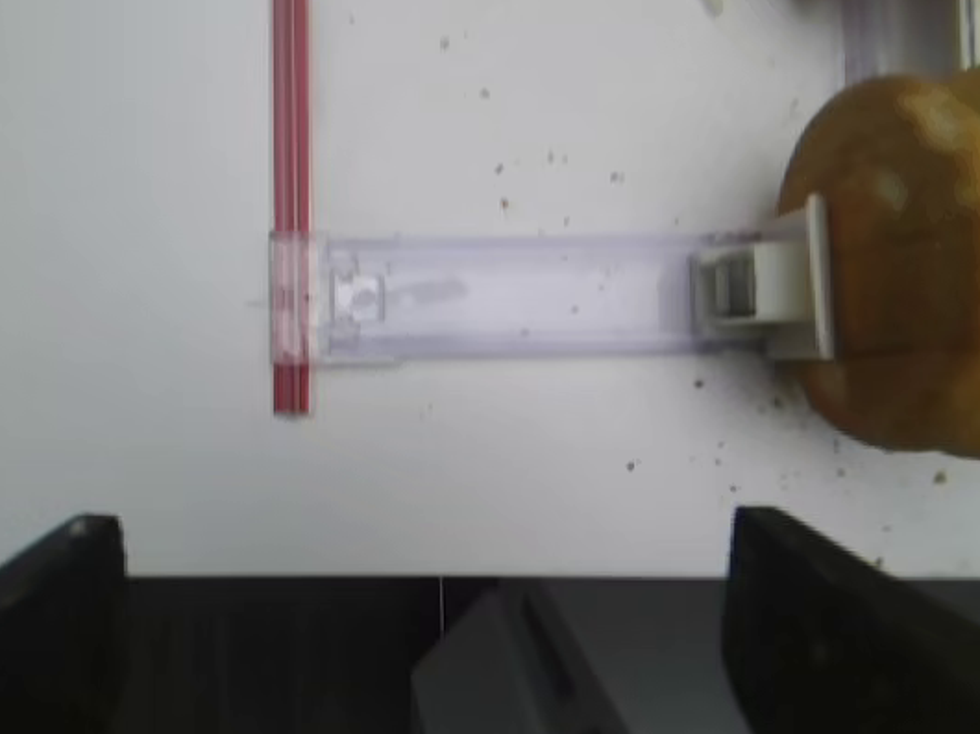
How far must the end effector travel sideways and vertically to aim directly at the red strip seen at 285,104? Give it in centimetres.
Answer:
4 cm left / 4 cm up
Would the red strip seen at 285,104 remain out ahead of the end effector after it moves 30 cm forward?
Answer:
no
